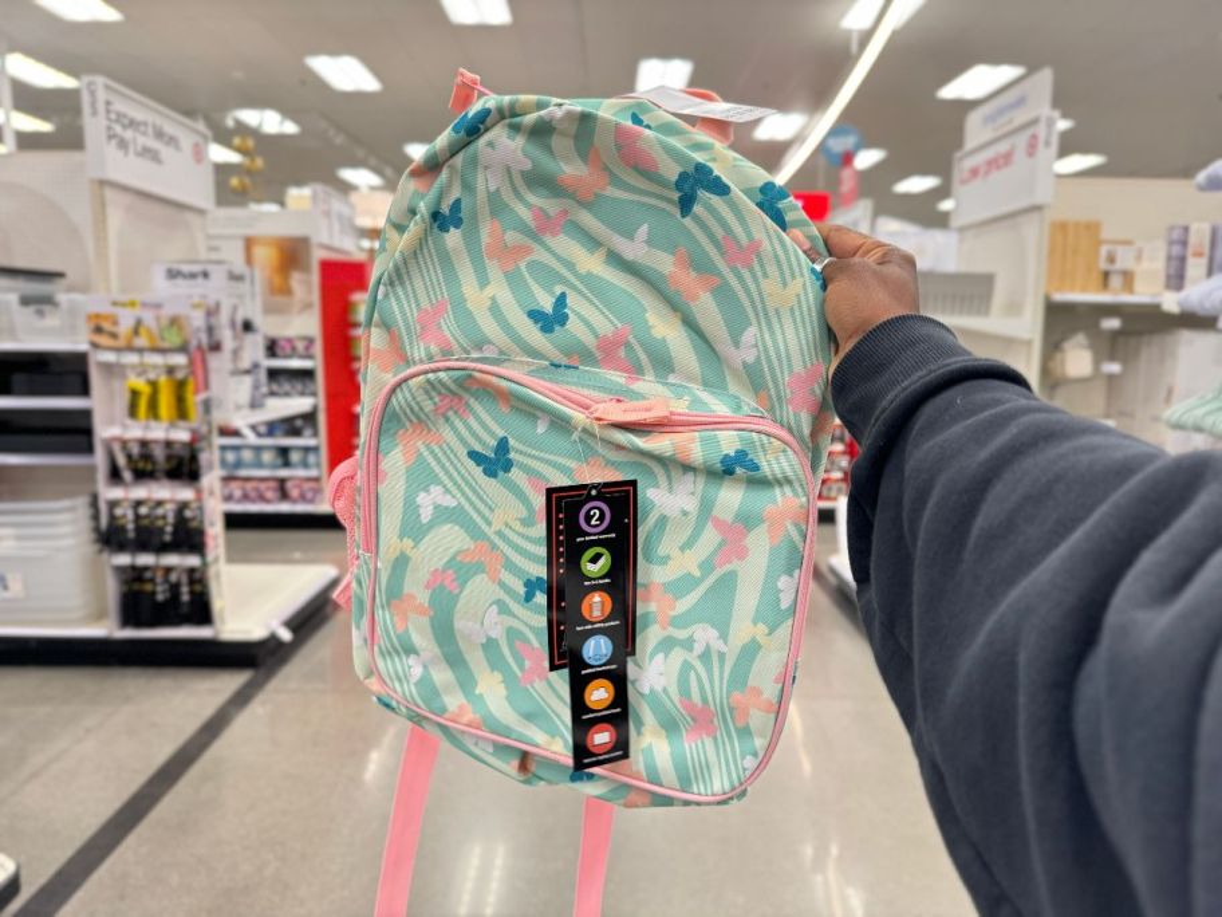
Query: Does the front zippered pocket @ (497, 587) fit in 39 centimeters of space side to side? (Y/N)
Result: Y.
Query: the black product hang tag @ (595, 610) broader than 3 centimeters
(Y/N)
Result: Y.
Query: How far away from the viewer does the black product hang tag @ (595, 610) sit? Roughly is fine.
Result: Somewhere near 60 centimeters.
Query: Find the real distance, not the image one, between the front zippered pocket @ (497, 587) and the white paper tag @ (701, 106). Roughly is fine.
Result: It comes to 31 centimeters.
